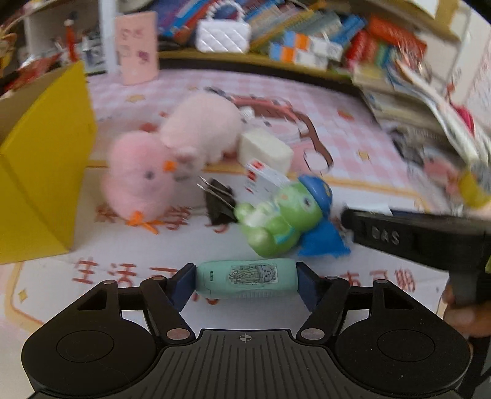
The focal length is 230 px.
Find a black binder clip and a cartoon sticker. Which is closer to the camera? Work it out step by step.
Black binder clip: pixel (219, 201), depth: about 20.2 cm
Cartoon sticker: pixel (245, 278), depth: about 13.2 cm
Comparison: 13.2 < 20.2
Answer: cartoon sticker
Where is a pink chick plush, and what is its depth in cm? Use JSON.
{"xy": [138, 175], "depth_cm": 14.1}
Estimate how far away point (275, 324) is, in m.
0.157
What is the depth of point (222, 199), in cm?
20.2
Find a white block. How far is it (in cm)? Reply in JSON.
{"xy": [265, 148], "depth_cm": 22.2}
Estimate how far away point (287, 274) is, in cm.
13.2
